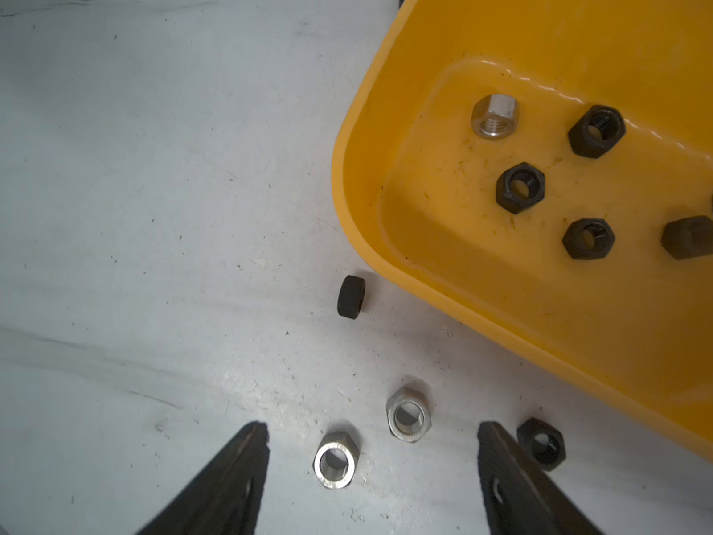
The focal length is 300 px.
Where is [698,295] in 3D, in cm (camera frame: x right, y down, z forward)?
(19.5, 1.5, 15.8)

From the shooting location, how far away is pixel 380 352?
0.604 ft

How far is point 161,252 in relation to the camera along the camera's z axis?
0.213m

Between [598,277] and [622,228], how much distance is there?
0.102 ft

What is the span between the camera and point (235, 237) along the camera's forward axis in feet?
0.676

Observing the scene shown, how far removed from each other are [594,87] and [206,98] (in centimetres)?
25.5

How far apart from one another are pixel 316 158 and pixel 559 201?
6.17 inches

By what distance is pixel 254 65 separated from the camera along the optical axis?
0.219 metres

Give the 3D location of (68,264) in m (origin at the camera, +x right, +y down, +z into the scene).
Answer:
(-0.201, -0.002, 0.222)

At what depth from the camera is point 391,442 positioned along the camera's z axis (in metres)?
0.178

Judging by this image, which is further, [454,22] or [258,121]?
[258,121]

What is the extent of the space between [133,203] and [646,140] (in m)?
0.337

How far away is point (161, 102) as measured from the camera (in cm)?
22.6

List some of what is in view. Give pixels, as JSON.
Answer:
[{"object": "yellow storage box", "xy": [363, 153]}]

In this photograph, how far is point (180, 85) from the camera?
22.6 centimetres

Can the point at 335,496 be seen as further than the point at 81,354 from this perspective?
No

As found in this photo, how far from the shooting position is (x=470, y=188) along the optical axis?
0.184 metres
